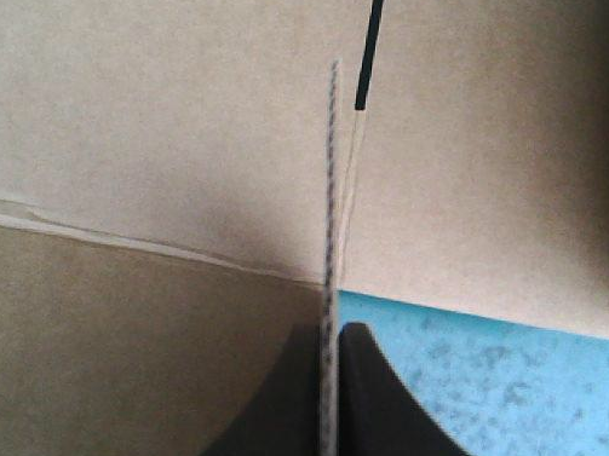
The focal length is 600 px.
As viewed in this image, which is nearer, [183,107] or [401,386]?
[401,386]

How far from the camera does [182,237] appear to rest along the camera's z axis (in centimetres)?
19.4

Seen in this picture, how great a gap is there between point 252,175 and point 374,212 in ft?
0.146

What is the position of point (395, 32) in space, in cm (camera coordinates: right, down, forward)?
(3.4, -7.3, 22.1)

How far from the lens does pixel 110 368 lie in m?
0.182

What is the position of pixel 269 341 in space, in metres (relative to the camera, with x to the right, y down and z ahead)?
(-0.011, 0.037, 0.195)

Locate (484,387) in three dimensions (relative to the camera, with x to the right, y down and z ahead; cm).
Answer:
(6.4, 5.7, 21.5)

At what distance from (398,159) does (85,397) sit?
12.8cm

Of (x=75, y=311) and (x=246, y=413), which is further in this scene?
(x=75, y=311)

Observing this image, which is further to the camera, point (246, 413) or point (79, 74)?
point (79, 74)

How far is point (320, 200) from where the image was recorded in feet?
0.677

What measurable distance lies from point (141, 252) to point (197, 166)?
0.110ft

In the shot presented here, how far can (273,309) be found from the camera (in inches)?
7.74

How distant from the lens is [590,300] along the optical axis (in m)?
0.225

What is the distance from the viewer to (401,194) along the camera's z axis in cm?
21.3

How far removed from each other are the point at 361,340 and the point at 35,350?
11.3 cm

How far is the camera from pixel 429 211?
0.705ft

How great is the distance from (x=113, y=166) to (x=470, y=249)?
12.7 cm

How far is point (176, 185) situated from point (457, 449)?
140mm

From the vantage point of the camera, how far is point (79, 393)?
0.179 meters

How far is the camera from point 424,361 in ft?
0.685
